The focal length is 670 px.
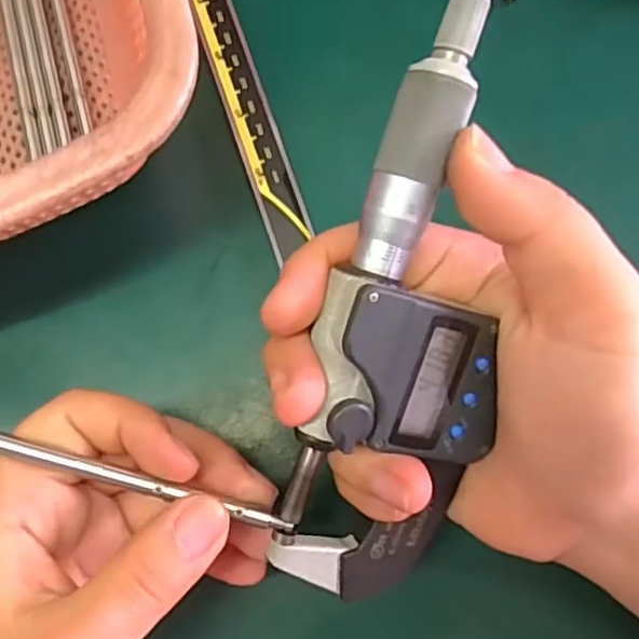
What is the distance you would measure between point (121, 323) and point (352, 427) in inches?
4.76

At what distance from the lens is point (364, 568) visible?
0.195 metres

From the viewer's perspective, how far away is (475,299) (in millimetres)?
190

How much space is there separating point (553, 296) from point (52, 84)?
0.202m

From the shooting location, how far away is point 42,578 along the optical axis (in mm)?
170

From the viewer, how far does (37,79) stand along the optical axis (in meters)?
0.257

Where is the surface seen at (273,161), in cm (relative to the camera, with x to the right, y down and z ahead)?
(-1.9, -5.9, 25.8)

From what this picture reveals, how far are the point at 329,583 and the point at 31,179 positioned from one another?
0.143m

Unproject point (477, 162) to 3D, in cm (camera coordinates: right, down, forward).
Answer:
(3.5, -3.5, 15.8)

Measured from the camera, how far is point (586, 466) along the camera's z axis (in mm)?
168

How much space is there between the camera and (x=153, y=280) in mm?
254

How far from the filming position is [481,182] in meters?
0.158

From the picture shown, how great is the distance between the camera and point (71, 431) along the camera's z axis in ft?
0.596

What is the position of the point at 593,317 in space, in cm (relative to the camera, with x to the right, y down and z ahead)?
(6.2, 0.0, 16.0)

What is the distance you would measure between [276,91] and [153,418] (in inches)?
5.69

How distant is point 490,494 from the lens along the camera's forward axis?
0.621ft

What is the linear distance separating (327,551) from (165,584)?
0.049 meters

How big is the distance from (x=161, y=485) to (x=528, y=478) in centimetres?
9.8
